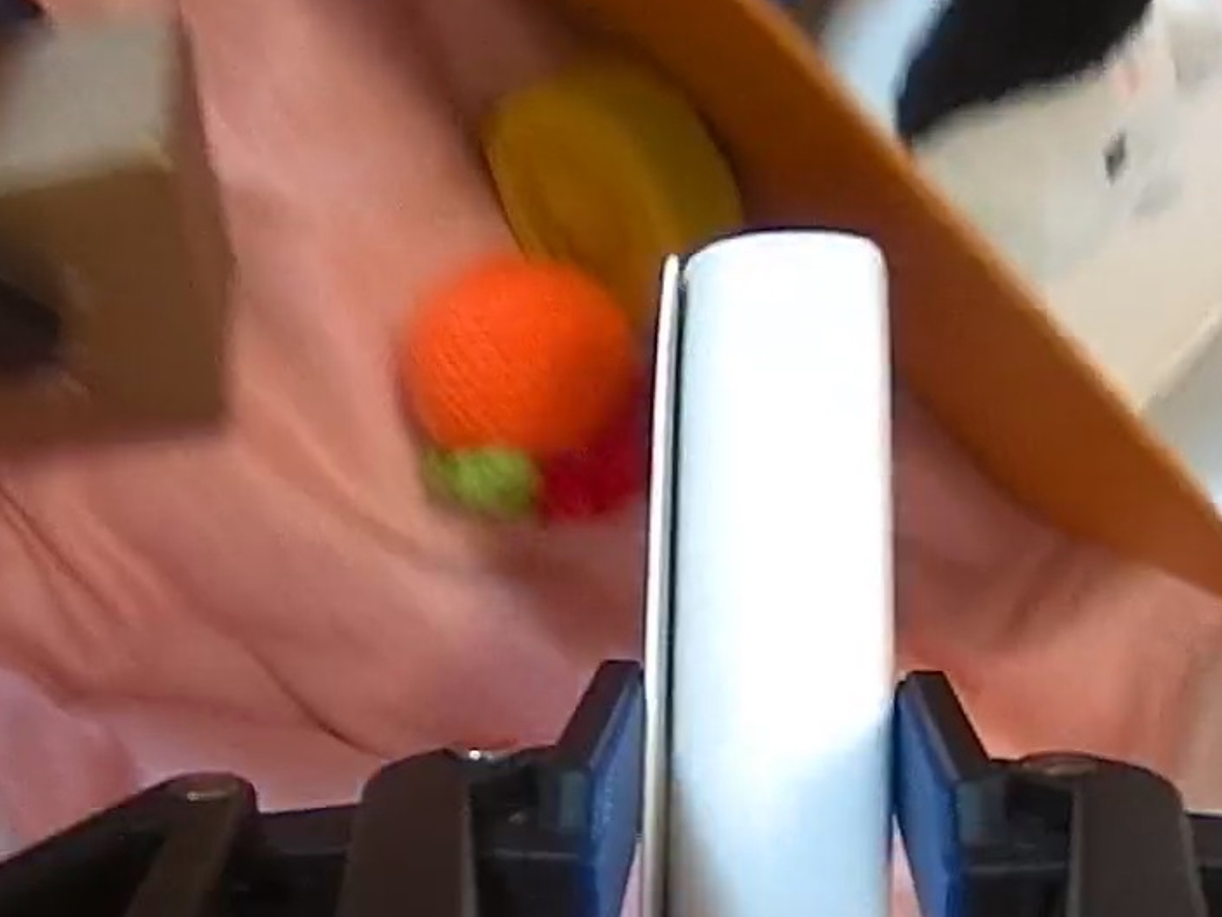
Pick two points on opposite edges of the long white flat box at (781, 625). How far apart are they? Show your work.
Physical size ≈ 2.7 cm
Edges: (646, 622), (893, 629)
Apparent size = √((893 − 646)² + (629 − 622)²) = 247 px
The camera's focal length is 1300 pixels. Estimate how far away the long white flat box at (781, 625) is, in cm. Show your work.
Distance from the camera = focal length × physical size / apparent size = 1300 × 2.7 / 247 = 14.2 cm
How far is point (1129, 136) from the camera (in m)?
0.22
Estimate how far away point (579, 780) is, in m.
0.10
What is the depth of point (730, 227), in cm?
23.4
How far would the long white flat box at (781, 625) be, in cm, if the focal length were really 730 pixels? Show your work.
Distance from the camera = focal length × physical size / apparent size = 730 × 2.7 / 247 = 8.0 cm
